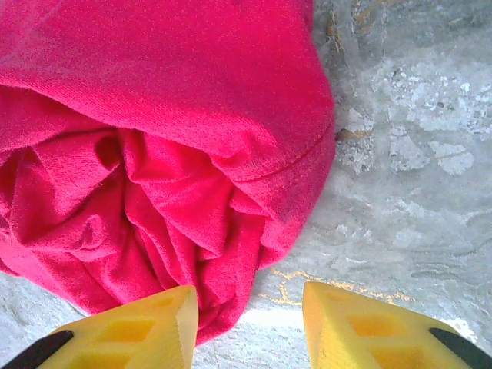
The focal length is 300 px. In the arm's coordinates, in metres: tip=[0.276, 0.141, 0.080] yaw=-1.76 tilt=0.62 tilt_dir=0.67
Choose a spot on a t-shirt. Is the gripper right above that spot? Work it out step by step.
T-shirt: at (168, 153)
Spot straight below the gripper: (312, 248)
Offset right in the picture ≈ -0.049 m
Offset up in the picture ≈ 0.048 m
Picture right, in the arm's axes = (cos(yaw), sin(yaw)) = (cos(-1.76), sin(-1.76)) = (-0.188, -0.982)
Picture up, in the arm's axes = (-sin(yaw), cos(yaw)) = (0.982, -0.188)
Move = offset right * picture right + offset up * picture up = -0.049 * (-0.188, -0.982) + 0.048 * (0.982, -0.188) = (0.056, 0.039) m
Goal = tip + move = (0.276, 0.141) + (0.056, 0.039) = (0.332, 0.180) m
Length of the move = sqrt(0.056^2 + 0.039^2) = 0.068 m
Lined up (within 0.02 m)? 0.068 >= 0.02, so no
